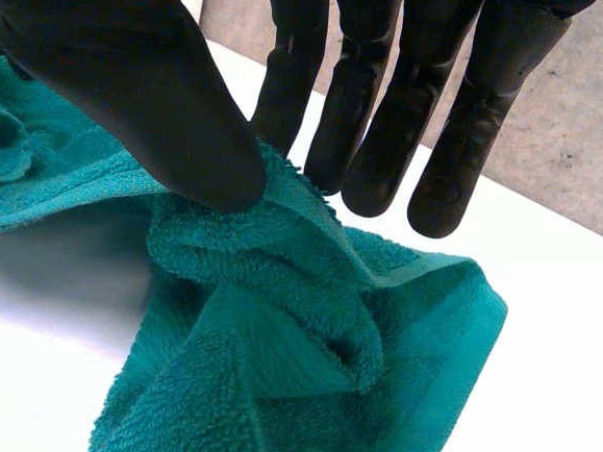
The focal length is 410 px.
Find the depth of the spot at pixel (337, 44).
73.5 centimeters.
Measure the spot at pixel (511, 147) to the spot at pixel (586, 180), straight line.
10.9 centimeters.
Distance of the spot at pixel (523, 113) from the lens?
58.7 centimeters.
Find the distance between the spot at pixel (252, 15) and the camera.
83.5 centimeters.
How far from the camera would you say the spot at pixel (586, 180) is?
55.9 centimeters.
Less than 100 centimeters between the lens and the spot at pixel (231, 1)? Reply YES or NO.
YES.
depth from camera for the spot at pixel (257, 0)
82.0 centimeters.
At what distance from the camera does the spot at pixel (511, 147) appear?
60.6 centimeters.
